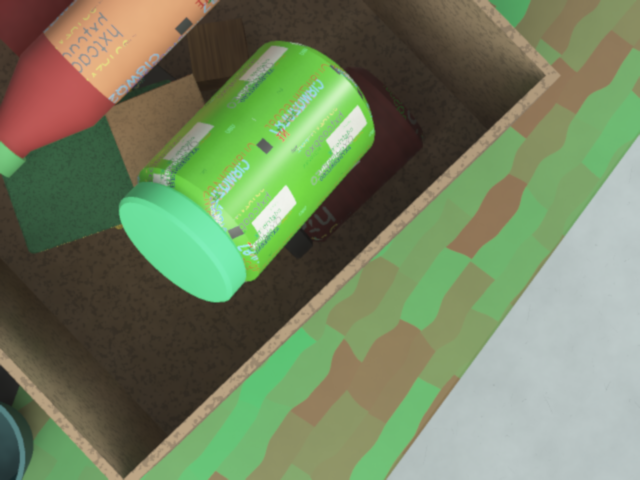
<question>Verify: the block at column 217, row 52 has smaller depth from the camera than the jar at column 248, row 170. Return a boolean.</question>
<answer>false</answer>
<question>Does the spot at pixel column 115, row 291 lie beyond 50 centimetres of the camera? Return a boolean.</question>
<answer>true</answer>
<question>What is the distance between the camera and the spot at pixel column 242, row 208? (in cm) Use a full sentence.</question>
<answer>The camera sees the spot at pixel column 242, row 208 at a depth of 65.6 centimetres.</answer>
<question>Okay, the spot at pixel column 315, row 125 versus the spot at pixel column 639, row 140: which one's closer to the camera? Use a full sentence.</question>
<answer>Of the spot at pixel column 639, row 140 and the spot at pixel column 315, row 125, the one nearer the lens is the spot at pixel column 315, row 125.</answer>
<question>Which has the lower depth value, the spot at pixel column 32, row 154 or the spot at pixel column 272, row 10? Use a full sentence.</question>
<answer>Of the two, the spot at pixel column 32, row 154 and the spot at pixel column 272, row 10, the one nearest the camera is the spot at pixel column 32, row 154.</answer>
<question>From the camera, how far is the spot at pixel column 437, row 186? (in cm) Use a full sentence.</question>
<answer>The spot at pixel column 437, row 186 lies at roughly 67.4 centimetres from the camera.</answer>
